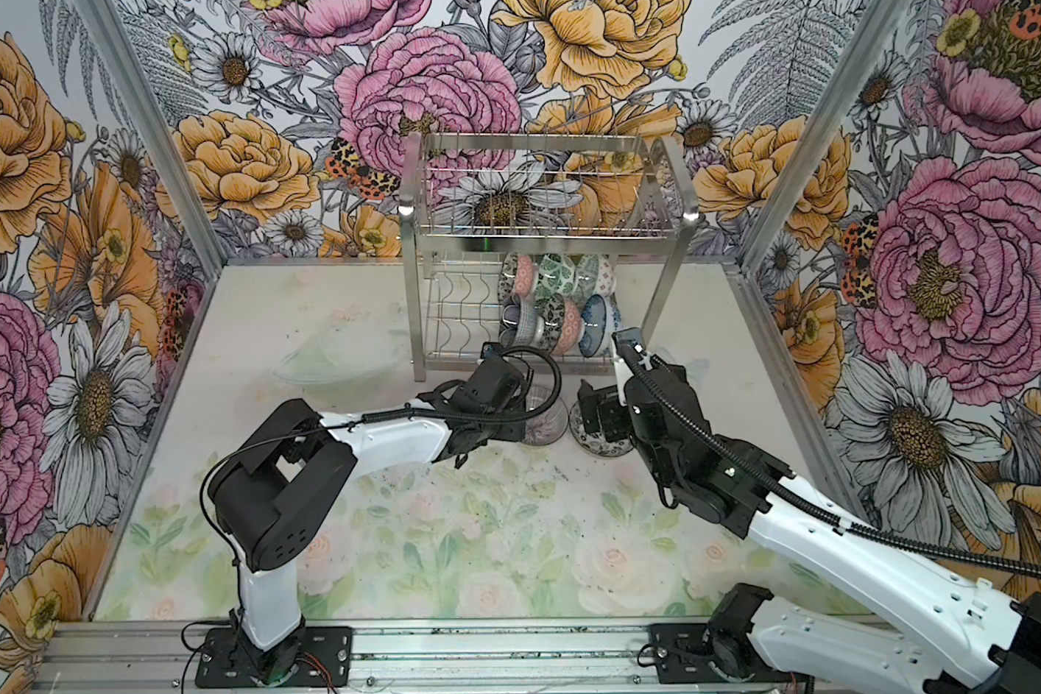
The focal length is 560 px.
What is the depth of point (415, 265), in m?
0.819
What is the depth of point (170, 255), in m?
1.078
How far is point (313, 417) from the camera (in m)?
0.530
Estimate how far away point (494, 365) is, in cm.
72.7
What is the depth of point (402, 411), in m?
0.619
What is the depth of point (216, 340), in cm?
108.0
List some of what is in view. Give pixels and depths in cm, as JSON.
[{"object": "green leaf pattern bowl", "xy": [554, 270], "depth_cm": 112.8}]
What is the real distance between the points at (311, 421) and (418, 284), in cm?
36.1
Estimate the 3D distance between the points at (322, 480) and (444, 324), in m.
0.609
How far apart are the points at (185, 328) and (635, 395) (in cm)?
93.3
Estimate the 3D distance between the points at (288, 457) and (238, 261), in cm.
83.1
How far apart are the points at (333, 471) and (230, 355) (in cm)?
68.3
